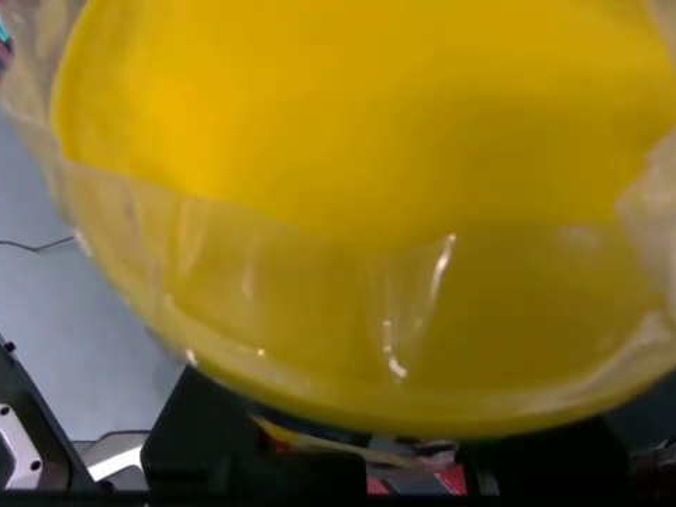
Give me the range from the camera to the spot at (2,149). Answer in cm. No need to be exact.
Its depth is about 160 centimeters.
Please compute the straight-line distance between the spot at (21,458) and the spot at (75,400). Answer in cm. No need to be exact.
Around 99 centimeters, point to point.
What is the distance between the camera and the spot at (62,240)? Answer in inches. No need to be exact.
Looks like 56 inches.
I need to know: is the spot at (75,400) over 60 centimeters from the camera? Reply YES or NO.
YES
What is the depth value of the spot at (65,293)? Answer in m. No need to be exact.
I'd say 1.38 meters.
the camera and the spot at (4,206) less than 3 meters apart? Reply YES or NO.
YES
